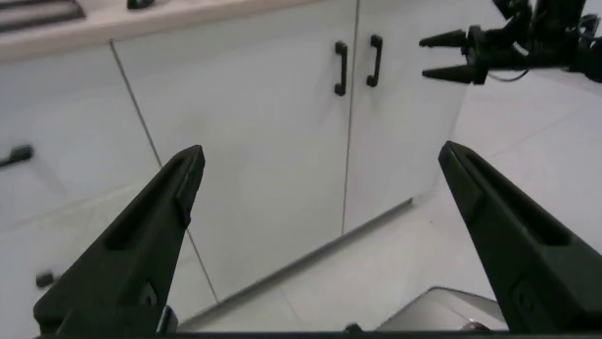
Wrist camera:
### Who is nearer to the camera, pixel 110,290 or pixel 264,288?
Should be pixel 110,290.

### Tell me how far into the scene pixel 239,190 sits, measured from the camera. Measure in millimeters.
652 mm from the camera.

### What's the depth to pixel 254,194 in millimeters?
Roughly 679 mm.

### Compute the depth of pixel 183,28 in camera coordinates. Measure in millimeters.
442 mm, roughly.

